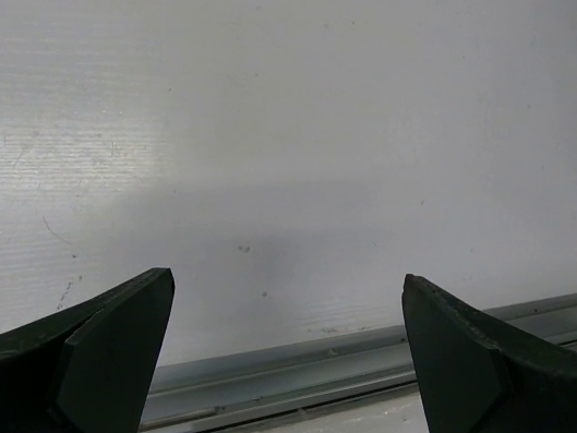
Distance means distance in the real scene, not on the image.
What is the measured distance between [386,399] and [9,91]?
374 millimetres

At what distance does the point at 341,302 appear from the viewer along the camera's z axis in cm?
35.9

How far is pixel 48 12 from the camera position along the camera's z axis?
0.28 meters

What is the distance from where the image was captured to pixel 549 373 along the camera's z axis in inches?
2.40

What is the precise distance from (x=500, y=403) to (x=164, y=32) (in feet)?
1.00

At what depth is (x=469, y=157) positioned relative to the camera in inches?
15.35

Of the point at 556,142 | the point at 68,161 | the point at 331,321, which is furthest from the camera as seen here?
the point at 556,142

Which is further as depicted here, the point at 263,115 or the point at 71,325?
the point at 263,115

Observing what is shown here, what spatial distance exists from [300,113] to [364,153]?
2.50 inches

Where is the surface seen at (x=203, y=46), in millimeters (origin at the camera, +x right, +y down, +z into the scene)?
(-60, -121, 311)

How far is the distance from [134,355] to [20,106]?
0.760 ft

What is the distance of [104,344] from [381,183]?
29.5cm

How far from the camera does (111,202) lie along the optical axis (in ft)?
0.98

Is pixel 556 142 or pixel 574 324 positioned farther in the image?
pixel 574 324

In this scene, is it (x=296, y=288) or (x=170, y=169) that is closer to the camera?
(x=170, y=169)

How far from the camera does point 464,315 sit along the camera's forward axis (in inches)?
3.93

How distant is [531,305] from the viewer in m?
0.43

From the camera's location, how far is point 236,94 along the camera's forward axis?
0.32 meters

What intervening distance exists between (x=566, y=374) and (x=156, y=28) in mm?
314

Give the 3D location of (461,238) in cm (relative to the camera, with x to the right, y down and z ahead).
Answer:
(16.2, 2.0, 39.4)

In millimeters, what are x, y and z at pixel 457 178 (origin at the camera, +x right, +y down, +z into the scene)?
(155, -35, 387)

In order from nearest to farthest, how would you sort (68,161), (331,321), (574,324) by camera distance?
(68,161) → (331,321) → (574,324)

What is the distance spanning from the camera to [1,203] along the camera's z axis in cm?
27.8
